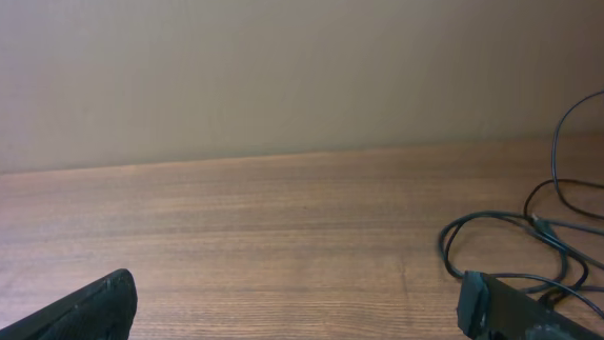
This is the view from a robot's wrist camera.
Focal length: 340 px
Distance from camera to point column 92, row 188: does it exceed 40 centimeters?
Yes

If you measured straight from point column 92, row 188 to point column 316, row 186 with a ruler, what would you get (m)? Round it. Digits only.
0.40

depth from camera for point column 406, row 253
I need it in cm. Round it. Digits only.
37

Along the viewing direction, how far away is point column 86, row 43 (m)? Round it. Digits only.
0.58

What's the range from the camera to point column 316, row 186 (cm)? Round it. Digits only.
52

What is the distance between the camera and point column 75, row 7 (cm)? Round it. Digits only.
56

